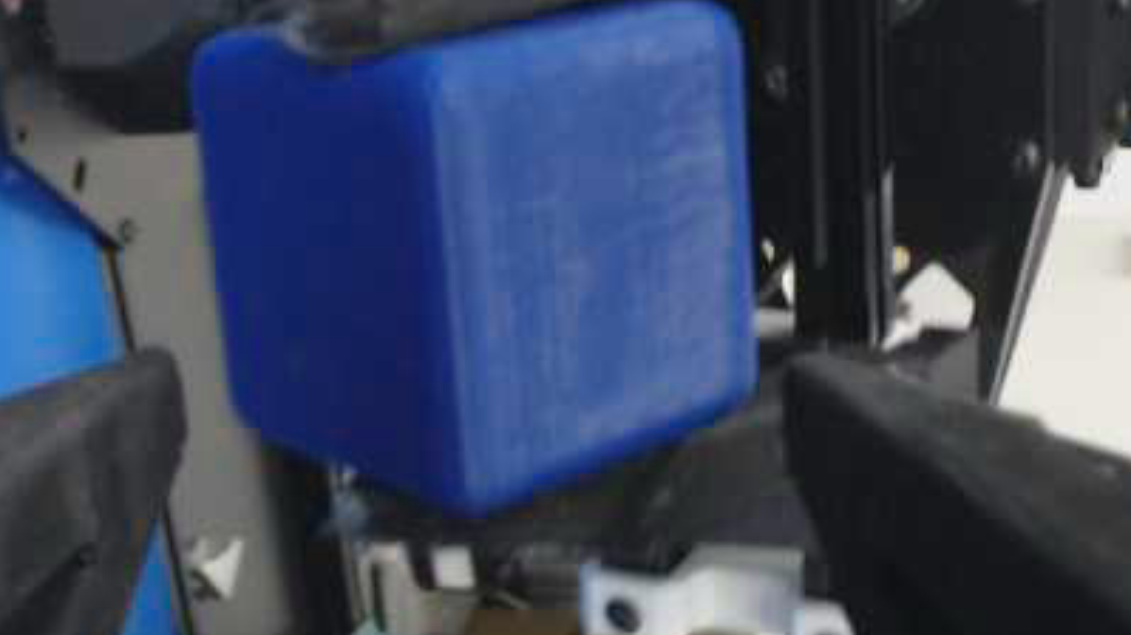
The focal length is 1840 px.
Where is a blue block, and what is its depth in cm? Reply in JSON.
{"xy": [486, 250], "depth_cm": 14.3}
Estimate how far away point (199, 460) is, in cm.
75.4
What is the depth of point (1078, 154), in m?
0.224
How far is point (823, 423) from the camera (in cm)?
14.7
